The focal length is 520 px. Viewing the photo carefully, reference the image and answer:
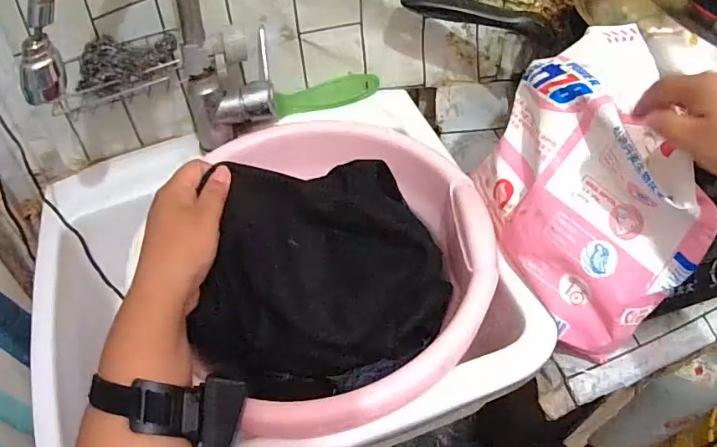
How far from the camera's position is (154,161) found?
1.903ft

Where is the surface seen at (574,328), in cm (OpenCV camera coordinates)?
(18.8, 9.2, 41.7)

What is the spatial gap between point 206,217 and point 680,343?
0.49 meters

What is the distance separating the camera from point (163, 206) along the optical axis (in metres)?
0.37

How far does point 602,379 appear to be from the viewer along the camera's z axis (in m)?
0.46

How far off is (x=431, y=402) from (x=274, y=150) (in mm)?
309

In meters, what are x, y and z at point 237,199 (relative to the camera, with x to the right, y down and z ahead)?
(-0.103, -0.021, 0.431)

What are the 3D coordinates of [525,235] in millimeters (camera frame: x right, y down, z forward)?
(144, 10, 430)

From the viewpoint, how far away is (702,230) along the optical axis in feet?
1.08

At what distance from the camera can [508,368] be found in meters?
0.40

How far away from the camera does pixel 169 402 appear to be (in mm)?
314

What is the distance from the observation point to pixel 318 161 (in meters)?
0.53

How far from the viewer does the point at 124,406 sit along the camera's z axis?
1.002 ft

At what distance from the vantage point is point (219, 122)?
1.835 feet
